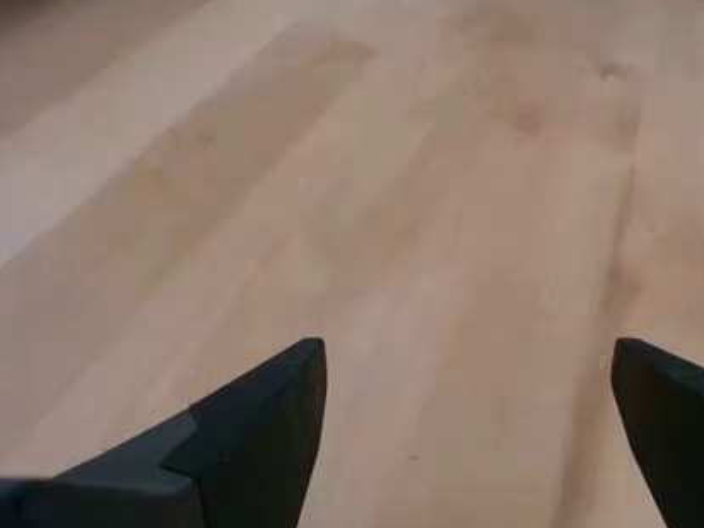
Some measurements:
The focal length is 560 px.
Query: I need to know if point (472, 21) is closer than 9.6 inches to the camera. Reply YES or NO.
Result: NO.
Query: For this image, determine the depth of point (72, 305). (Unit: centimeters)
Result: About 18.3 centimeters.
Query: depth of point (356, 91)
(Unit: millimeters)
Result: About 268 millimeters.
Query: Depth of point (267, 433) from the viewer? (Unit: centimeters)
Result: About 8.0 centimeters.
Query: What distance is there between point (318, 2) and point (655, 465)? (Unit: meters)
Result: About 0.303 meters.
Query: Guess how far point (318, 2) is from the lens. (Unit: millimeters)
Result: About 318 millimeters.
